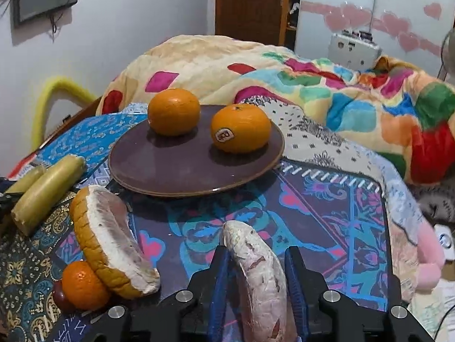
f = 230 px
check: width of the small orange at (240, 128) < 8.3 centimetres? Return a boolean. True
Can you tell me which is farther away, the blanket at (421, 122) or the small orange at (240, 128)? blanket
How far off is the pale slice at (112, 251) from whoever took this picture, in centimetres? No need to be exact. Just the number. 11
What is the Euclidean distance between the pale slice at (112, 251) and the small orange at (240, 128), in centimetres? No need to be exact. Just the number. 15
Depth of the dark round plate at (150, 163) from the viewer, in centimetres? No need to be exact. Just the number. 22
